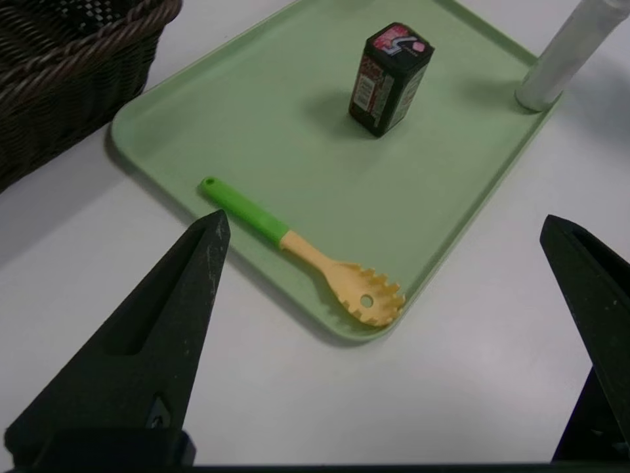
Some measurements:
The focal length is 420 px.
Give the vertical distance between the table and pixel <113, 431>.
approximately 223 millimetres
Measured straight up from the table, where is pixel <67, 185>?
approximately 0 millimetres
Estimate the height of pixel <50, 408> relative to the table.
approximately 218 millimetres
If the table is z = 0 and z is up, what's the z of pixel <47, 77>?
approximately 94 millimetres
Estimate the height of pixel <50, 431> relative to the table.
approximately 220 millimetres
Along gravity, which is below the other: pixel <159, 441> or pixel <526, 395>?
pixel <526, 395>
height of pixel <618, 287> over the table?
approximately 219 millimetres
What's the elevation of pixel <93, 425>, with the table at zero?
approximately 220 millimetres
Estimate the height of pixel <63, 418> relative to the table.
approximately 219 millimetres
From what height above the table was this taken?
approximately 294 millimetres
